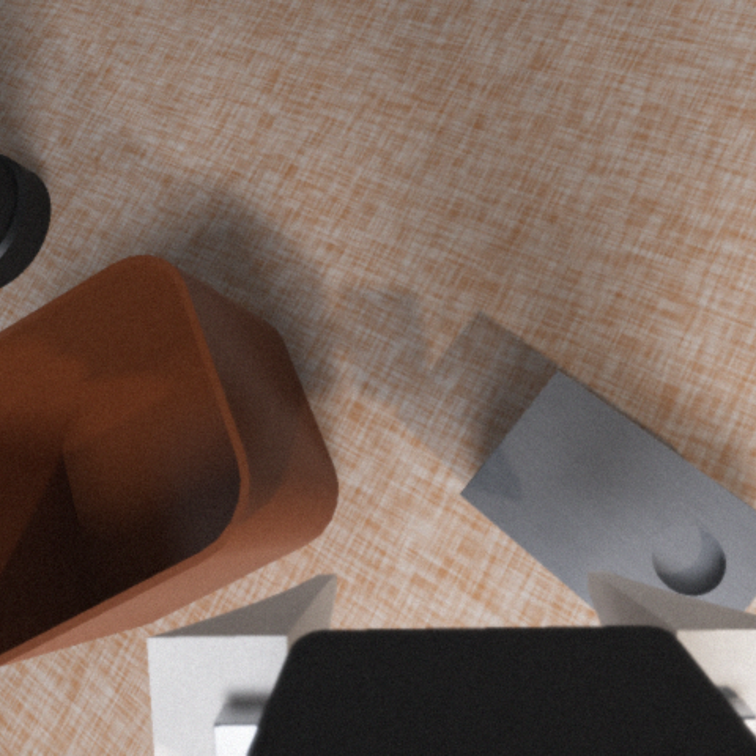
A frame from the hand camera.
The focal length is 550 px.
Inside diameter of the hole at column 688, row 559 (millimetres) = 23
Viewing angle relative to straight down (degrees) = 23
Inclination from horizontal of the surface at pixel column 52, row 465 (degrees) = 90
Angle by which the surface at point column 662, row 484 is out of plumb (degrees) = 90
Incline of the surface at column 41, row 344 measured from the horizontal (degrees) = 90
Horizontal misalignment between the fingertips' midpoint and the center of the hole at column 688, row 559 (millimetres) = 70
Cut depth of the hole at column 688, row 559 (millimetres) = 7
